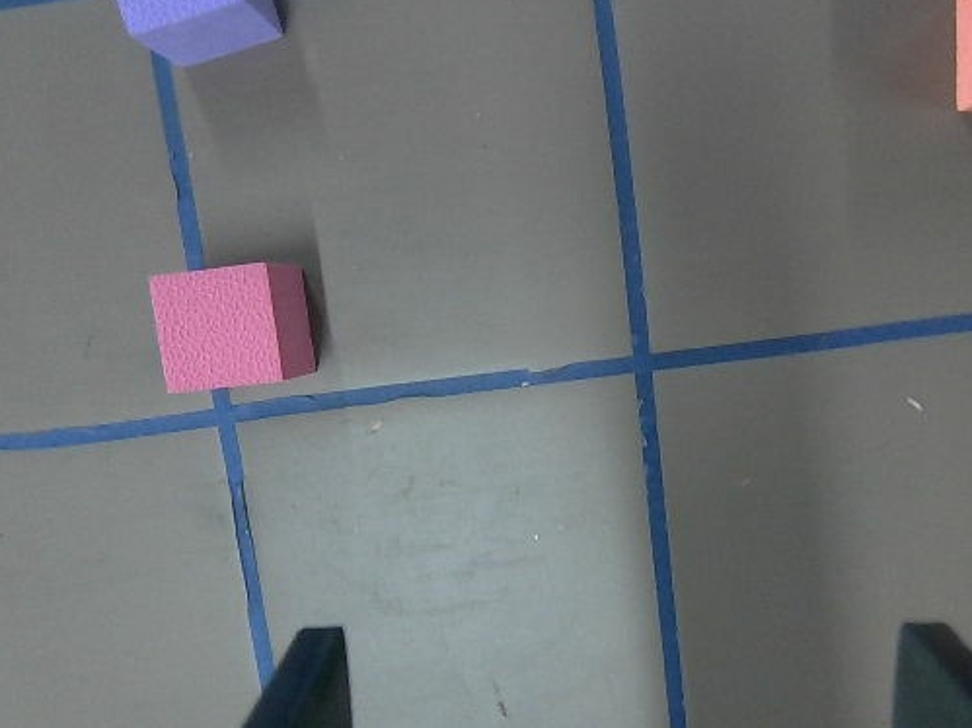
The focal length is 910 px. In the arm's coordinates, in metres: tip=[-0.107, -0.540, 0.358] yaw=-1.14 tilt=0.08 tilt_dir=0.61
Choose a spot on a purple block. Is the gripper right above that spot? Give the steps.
Purple block: pixel (195, 10)
Spot straight below the gripper: (600, 407)
Offset right in the image ≈ -0.187 m
Offset up in the image ≈ 0.198 m
Image right, in the arm's axes = (cos(yaw), sin(yaw)) = (cos(-1.14), sin(-1.14)) = (0.418, -0.909)
Image up, in the arm's axes = (-sin(yaw), cos(yaw)) = (0.909, 0.418)
Move = offset right × image right + offset up × image up = -0.187 × (0.418, -0.909) + 0.198 × (0.909, 0.418) = (0.102, 0.253) m
Target = tip + move = (-0.107, -0.540) + (0.102, 0.253) = (-0.005, -0.287) m
Length of the move = √(0.102² + 0.253²) = 0.273 m
Lined up (within 0.02 m)? 0.273 ≥ 0.02, so no
